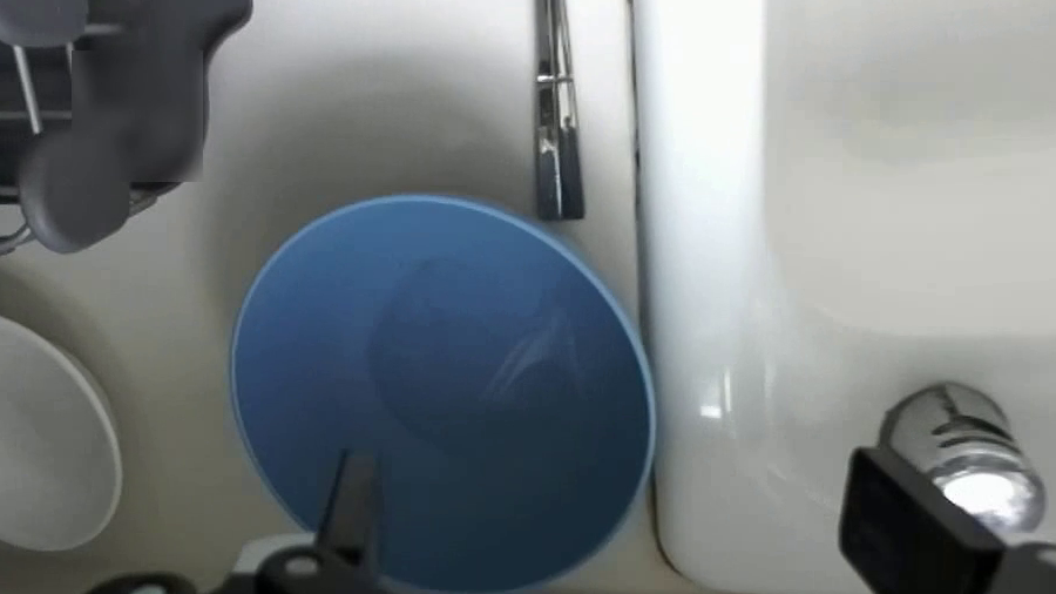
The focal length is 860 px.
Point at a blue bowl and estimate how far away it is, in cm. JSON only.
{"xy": [460, 373], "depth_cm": 39.3}
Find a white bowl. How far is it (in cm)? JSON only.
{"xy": [5, 430], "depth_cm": 47.1}
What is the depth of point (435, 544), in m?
0.381
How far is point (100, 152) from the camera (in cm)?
28.9
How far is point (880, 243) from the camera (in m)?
0.323
